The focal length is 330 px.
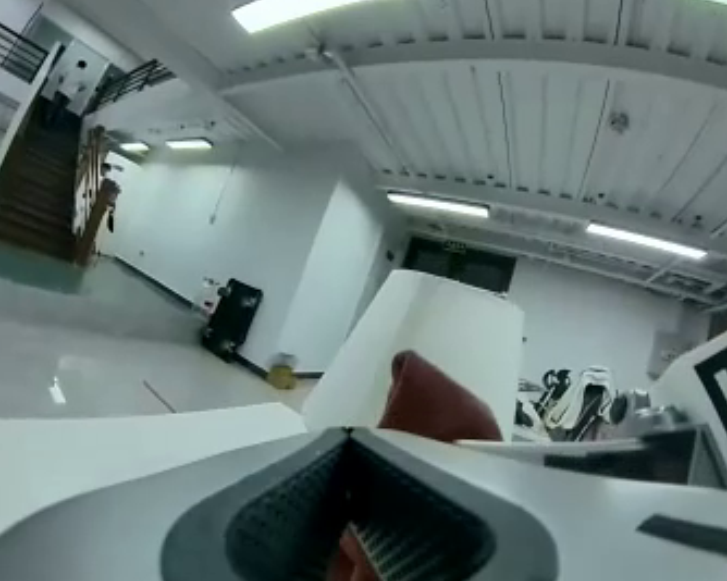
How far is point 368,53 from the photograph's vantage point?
6.772 feet

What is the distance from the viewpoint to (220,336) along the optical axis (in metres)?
3.56

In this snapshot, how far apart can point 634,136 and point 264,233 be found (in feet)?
12.45

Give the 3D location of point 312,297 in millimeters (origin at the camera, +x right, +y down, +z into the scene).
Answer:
(-589, 78, 3752)

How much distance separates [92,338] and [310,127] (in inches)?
125.59

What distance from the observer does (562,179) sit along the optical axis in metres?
2.91

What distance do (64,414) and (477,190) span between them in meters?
4.20

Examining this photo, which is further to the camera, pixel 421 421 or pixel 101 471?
pixel 101 471

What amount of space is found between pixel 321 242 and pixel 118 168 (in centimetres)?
513.4

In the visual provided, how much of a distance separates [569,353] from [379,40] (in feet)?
14.97

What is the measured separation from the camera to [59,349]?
1.96m

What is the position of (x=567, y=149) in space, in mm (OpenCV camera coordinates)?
(1775, -1197, 2460)

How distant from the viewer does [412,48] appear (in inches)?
75.14

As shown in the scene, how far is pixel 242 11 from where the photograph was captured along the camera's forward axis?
1474 millimetres

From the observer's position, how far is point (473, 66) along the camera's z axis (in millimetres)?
1762

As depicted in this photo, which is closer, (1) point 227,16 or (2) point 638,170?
(1) point 227,16

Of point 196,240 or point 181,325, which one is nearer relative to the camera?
point 181,325

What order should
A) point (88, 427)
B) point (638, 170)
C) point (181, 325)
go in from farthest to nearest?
point (181, 325), point (638, 170), point (88, 427)

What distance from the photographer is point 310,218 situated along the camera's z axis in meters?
3.60

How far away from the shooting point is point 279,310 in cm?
351.4

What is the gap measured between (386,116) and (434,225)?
7.954ft

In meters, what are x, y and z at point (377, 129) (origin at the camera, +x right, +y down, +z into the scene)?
(0.158, -1.646, 3.126)

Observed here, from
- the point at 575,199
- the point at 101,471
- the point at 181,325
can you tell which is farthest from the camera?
the point at 181,325
